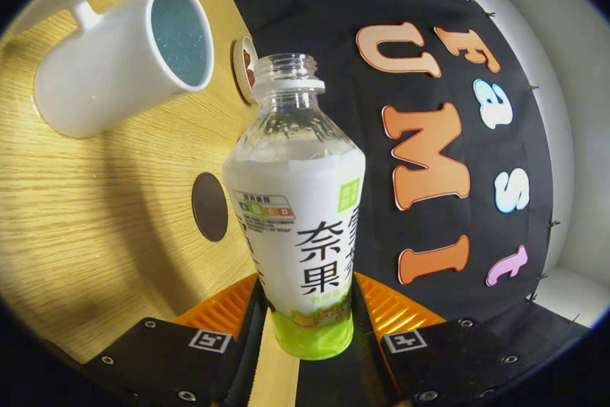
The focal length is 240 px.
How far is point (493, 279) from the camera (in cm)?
68.0
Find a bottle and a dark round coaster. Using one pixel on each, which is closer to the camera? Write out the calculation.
Bottle: pixel (295, 163), depth ≈ 7.5 cm
Dark round coaster: pixel (211, 212), depth ≈ 27.1 cm
Depths: 7.5 < 27.1
Answer: bottle
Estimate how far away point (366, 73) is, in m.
0.682
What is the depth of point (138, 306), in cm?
12.2
